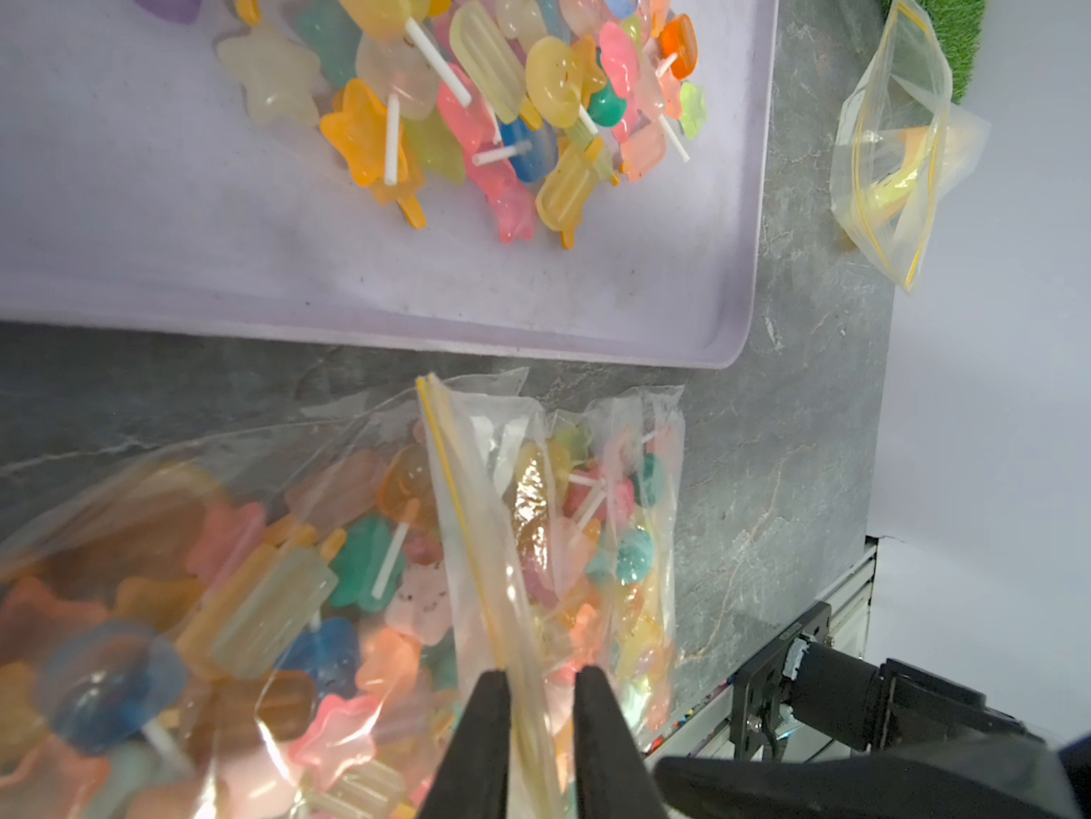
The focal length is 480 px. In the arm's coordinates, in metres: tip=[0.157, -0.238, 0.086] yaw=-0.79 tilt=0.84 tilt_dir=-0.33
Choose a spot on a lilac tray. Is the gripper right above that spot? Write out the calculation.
Lilac tray: pixel (64, 180)
Going straight down, the gripper lands at: (407, 612)
Error right in the image: about -0.057 m
Error up in the image: about 0.093 m
Image right, in the arm's axes = (cos(yaw), sin(yaw)) = (cos(-0.79), sin(-0.79)) = (0.704, -0.710)
Image up, in the arm's axes = (-sin(yaw), cos(yaw)) = (0.710, 0.704)
Move = error right * image right + error up * image up = -0.057 * (0.704, -0.710) + 0.093 * (0.710, 0.704) = (0.026, 0.106) m
Goal = tip + move = (0.157, -0.238) + (0.026, 0.106) = (0.183, -0.132) m
Distance to move = sqrt(0.026^2 + 0.106^2) = 0.109 m
Lined up (within 0.02 m)? 0.109 >= 0.02, so no
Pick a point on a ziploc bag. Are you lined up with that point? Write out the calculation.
Ziploc bag: pixel (909, 141)
Going straight down, the gripper lands at: (407, 612)
Error right in the image: about 0.381 m
Error up in the image: about 0.200 m
Image right, in the arm's axes = (cos(yaw), sin(yaw)) = (cos(-0.79), sin(-0.79)) = (0.704, -0.710)
Image up, in the arm's axes = (-sin(yaw), cos(yaw)) = (0.710, 0.704)
Move = error right * image right + error up * image up = 0.381 * (0.704, -0.710) + 0.200 * (0.710, 0.704) = (0.410, -0.130) m
Goal = tip + move = (0.157, -0.238) + (0.410, -0.130) = (0.567, -0.368) m
Distance to move = sqrt(0.410^2 + (-0.130)^2) = 0.430 m
Lined up (within 0.02 m)? 0.430 >= 0.02, so no
